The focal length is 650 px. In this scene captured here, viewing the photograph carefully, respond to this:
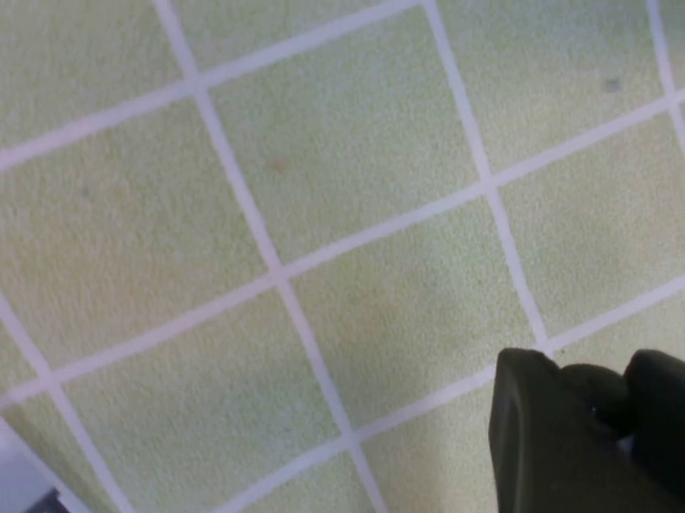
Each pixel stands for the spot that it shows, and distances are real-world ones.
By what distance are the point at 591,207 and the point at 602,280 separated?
0.017m

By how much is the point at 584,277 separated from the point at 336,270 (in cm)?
5.7

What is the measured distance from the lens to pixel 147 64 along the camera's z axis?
0.382 feet

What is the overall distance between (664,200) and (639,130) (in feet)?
0.056

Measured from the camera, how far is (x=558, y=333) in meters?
0.147

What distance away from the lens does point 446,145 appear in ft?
0.434

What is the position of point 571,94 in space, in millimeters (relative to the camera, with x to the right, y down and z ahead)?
(49, -36, 137)

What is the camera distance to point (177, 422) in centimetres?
13.0

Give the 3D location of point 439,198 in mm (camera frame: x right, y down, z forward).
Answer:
(21, -14, 134)

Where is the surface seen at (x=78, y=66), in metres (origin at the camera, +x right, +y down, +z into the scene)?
(-0.045, -0.035, 0.114)

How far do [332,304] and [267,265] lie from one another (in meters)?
0.016

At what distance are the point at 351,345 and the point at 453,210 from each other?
0.036 metres

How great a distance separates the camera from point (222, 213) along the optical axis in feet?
0.408

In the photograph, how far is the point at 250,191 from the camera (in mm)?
125

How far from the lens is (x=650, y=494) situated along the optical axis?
0.228 feet

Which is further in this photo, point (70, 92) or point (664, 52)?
point (664, 52)

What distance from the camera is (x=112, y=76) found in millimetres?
115

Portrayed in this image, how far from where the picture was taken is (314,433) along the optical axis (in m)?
0.137

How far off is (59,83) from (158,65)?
0.017 m

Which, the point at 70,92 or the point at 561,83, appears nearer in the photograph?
the point at 70,92
